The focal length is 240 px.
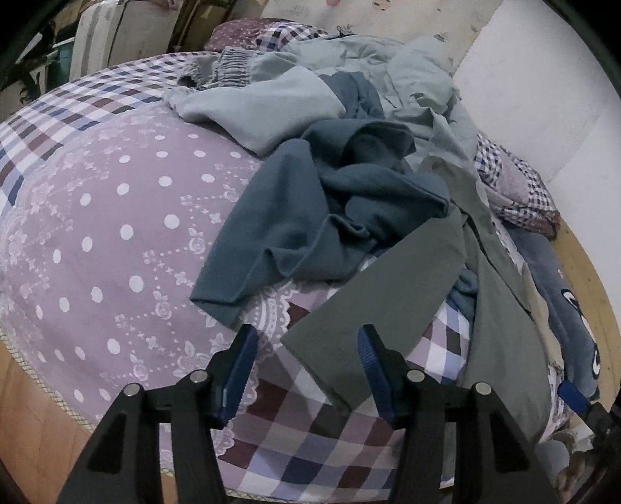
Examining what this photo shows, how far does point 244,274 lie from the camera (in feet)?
0.397

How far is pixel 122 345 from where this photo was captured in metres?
0.098

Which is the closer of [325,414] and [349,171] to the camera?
[325,414]

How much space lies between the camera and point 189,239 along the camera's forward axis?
122mm

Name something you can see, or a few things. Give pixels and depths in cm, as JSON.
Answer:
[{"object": "crumpled blue garment", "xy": [311, 217], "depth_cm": 14.0}, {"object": "checked bed", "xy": [318, 438], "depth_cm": 12.7}]

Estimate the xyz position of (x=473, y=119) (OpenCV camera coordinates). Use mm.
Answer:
(967, -855, 909)

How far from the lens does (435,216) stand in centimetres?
17.0

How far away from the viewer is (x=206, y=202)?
0.443ft

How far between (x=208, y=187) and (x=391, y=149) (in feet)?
0.529

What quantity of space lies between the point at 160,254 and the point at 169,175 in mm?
60

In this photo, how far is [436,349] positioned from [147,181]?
0.821ft

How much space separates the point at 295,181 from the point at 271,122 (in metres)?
0.069

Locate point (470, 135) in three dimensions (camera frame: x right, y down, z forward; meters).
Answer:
(0.464, -0.375, 0.472)

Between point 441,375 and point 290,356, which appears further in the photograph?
point 441,375

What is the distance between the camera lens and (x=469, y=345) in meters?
0.191

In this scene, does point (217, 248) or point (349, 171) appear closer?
point (217, 248)

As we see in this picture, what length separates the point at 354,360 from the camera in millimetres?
131

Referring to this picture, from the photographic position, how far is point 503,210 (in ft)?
2.694
